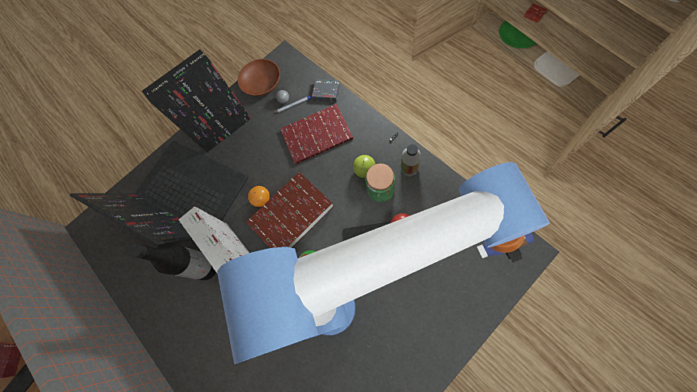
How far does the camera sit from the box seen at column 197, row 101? The z-distance from the camera to the box seen at column 197, row 101 is 96.2 cm.
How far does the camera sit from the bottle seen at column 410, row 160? The z-distance from the camera to the bottle seen at column 410, row 160 is 93.8 cm.
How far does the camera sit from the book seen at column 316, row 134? The z-distance from the camera to the book seen at column 316, row 134 is 110.0 cm.
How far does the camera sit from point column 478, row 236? The z-distance from the camera to point column 478, row 236 is 51.3 cm.
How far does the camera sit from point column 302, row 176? The z-distance from the camera to point column 302, row 176 is 103.6 cm.
